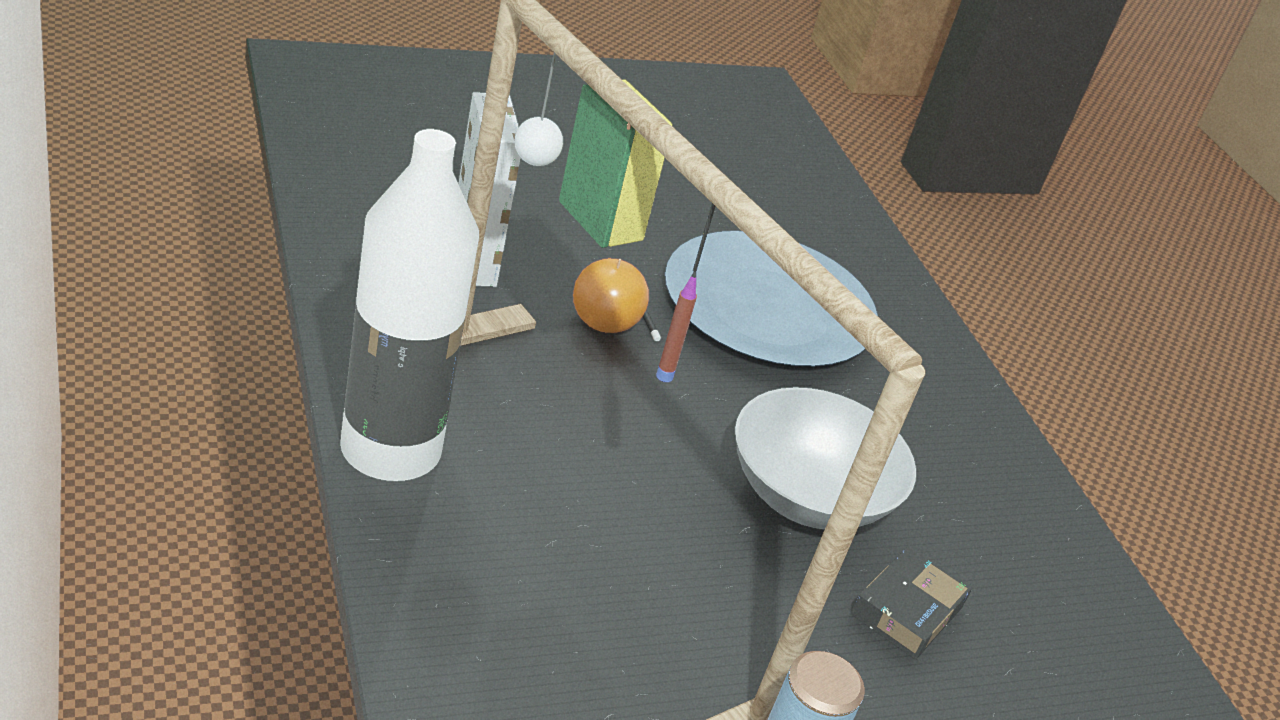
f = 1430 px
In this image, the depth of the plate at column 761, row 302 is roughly 5.0 feet.
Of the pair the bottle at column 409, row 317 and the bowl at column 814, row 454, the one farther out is the bowl.
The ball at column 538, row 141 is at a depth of 3.8 feet.
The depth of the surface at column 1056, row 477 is 4.7 feet.
